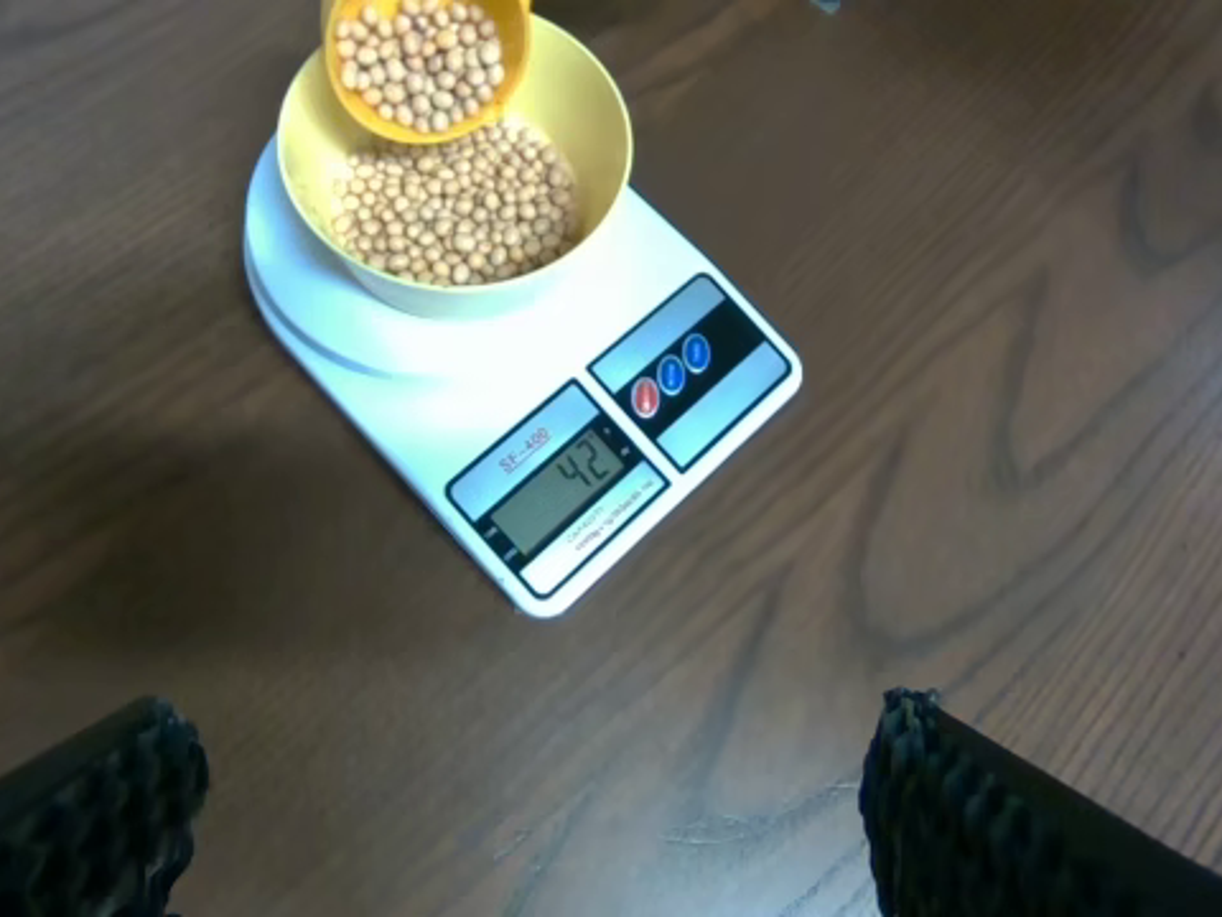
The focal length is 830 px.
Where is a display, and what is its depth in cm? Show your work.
Location: (576, 472)
Edges: (507, 534), (607, 447)
Span in pixels = √((607 − 507)² + (534 − 447)²) = 133 px
Physical span ≈ 5.1 cm
Depth = focal length × physical span / span in pixels = 830 × 5.1 / 133 = 31.8 cm
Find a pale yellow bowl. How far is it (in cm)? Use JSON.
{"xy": [571, 103], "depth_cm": 31.1}
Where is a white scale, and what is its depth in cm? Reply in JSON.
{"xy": [553, 416], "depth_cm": 31.7}
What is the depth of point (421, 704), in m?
0.300
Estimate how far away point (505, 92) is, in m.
0.291
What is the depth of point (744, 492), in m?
0.337
